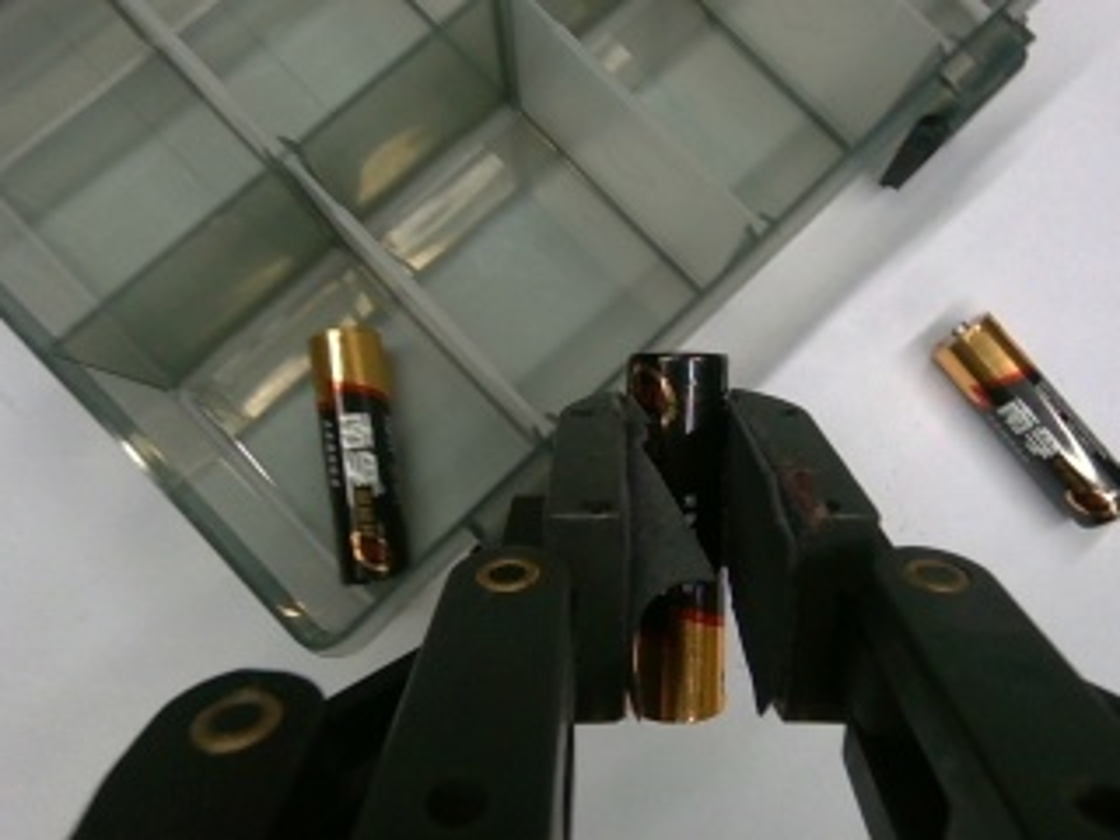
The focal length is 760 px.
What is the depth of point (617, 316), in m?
0.223
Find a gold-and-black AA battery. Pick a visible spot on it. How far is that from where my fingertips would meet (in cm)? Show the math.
Where the fingertips would meet: at (667, 470), depth ≈ 11.4 cm
Gold-and-black AA battery: at (1072, 467), depth ≈ 21.8 cm
Forward = object depth - fingertip depth = 21.8 - 11.4 = 10.4 cm
Right of the fingertips ≈ 12.6 cm
Down from the fingertips ≈ 0.6 cm
Total distance = sqrt(forward^2 + right^2 + down^2) = sqrt(10.4^2 + 12.6^2 + 0.6^2) = 16.3 cm
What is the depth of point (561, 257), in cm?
22.5
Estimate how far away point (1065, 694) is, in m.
0.056
